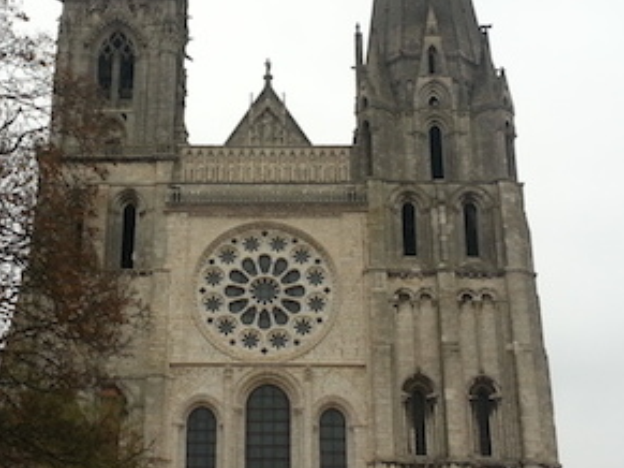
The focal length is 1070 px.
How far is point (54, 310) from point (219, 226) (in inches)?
727

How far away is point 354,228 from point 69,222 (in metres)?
19.0

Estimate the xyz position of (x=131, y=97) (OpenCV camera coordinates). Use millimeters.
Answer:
(-5742, -4344, 33751)

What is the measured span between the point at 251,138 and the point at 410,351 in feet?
28.0

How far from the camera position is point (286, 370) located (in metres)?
30.6

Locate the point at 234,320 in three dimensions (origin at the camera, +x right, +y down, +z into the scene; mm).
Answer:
(-2256, 2530, 31251)

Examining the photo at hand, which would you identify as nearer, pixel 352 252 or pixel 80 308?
pixel 80 308

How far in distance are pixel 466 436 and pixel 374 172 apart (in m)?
8.37

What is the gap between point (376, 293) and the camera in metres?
31.0

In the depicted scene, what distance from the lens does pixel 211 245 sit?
32.0m

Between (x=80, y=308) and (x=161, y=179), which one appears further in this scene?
(x=161, y=179)

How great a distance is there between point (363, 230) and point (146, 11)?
34.0 feet

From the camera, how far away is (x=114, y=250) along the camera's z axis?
31659 millimetres

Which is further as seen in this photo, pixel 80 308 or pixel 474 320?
pixel 474 320

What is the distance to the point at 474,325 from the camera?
31.1 meters

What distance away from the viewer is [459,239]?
32.1 meters

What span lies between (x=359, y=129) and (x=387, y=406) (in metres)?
9.29

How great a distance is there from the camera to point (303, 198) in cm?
3251

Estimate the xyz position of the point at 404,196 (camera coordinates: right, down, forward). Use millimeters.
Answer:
(2796, -1147, 32617)

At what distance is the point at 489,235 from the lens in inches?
1273

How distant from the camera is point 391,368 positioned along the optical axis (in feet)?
99.2
